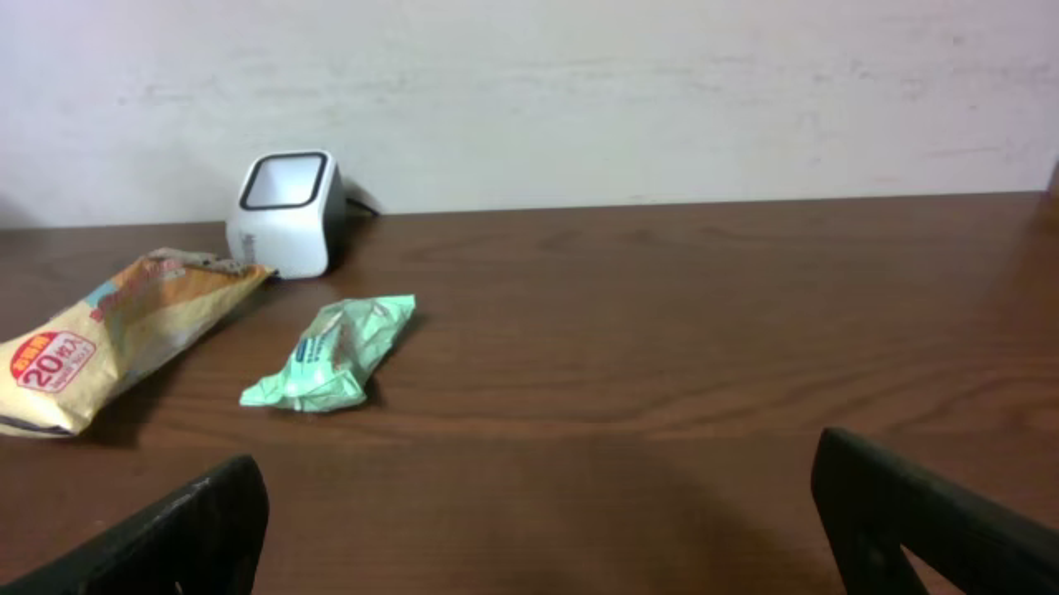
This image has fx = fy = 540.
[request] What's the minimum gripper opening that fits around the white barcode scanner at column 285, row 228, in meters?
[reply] ~0.101 meters
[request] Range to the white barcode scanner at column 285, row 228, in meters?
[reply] ~0.470 meters
